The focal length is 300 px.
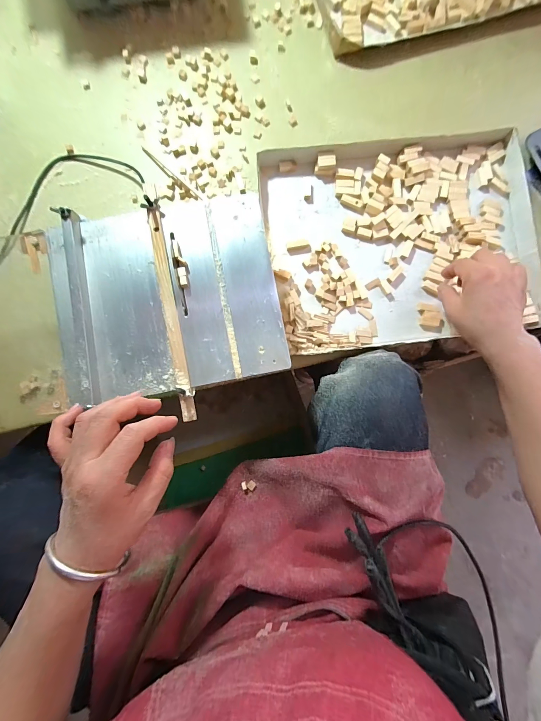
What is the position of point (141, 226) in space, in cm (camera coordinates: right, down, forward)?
(-15.8, -16.5, 36.6)

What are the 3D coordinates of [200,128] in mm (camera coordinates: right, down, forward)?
(-110, -366, 469)

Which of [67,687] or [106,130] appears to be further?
[106,130]

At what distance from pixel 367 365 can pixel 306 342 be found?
9.5 centimetres

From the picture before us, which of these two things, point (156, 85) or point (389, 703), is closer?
point (389, 703)

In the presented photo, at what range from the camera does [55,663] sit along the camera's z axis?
24.3 centimetres

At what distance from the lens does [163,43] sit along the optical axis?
473mm

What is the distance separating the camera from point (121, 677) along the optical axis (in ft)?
1.063

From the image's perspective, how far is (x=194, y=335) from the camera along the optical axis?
14.14 inches

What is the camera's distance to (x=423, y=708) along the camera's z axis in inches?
7.66

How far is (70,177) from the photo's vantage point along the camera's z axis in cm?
45.2

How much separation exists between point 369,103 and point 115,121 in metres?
0.405

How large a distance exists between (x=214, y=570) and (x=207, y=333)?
294mm

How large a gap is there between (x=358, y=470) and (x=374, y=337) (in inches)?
7.90

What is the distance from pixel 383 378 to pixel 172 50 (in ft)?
1.978

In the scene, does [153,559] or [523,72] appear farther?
[523,72]

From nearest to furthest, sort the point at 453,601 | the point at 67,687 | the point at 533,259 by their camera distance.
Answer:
the point at 67,687, the point at 453,601, the point at 533,259

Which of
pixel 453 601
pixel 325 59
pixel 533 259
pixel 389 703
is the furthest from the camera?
pixel 325 59

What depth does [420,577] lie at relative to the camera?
0.338 m

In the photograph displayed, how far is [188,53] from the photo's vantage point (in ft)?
1.558

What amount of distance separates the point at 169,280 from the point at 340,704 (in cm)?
38.9

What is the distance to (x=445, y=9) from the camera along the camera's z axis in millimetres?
477

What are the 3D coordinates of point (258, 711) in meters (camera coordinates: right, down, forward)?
(-0.007, 0.212, 0.180)
